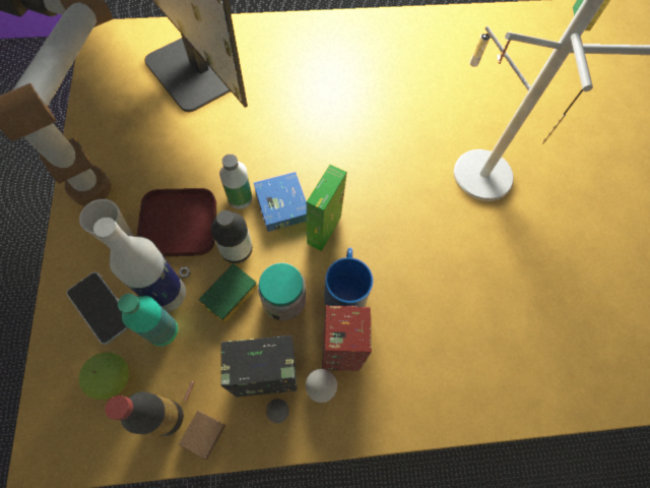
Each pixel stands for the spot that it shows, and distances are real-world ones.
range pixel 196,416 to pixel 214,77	78cm
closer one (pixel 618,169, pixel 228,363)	pixel 228,363
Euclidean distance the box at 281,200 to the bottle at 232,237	16cm
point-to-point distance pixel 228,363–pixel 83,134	70cm
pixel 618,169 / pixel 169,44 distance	113cm
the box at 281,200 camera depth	97cm
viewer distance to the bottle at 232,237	85cm
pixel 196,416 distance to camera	80cm
